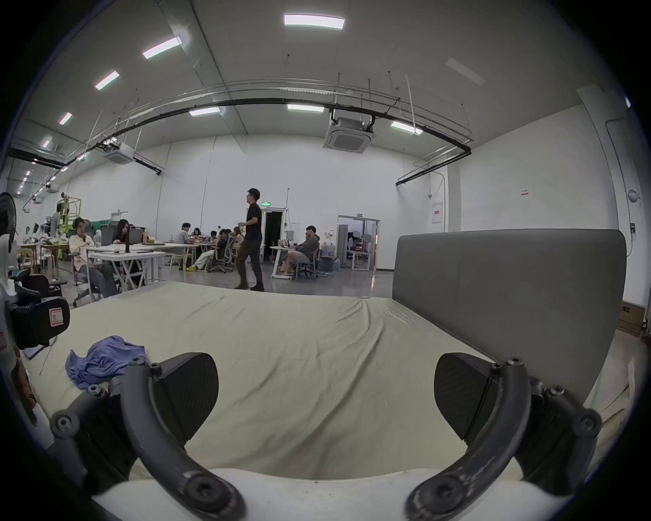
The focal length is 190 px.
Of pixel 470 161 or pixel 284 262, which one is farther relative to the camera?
pixel 470 161

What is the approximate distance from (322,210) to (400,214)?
3.253 m

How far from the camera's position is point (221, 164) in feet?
20.936

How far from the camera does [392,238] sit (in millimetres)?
7594

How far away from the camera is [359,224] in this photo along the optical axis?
756.7 cm

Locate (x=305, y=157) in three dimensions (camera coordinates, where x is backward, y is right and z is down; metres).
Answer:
(-6.854, -0.788, -4.041)

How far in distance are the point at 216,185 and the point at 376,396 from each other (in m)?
8.177

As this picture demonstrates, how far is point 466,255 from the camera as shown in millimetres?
728

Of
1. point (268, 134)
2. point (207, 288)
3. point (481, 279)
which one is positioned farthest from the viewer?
point (268, 134)

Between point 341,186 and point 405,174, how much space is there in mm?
2929

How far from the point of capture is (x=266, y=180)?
674.7 centimetres

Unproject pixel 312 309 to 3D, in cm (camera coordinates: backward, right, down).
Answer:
(-110.9, -7.8, 29.0)

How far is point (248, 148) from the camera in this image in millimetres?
6492

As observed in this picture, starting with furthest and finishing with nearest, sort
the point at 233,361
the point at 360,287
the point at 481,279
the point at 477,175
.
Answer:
1. the point at 477,175
2. the point at 360,287
3. the point at 481,279
4. the point at 233,361

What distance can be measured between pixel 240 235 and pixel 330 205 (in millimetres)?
3512

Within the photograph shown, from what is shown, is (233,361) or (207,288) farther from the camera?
(207,288)

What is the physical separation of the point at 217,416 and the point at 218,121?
27.033 feet

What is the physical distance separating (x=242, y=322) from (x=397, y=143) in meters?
8.303

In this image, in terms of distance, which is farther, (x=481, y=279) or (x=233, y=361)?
(x=481, y=279)

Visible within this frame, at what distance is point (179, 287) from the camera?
1175 millimetres

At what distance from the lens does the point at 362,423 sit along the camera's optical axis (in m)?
0.325

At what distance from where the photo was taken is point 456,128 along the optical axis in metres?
4.208

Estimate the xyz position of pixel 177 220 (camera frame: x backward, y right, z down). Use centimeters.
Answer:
(-627.6, -607.3, -162.2)
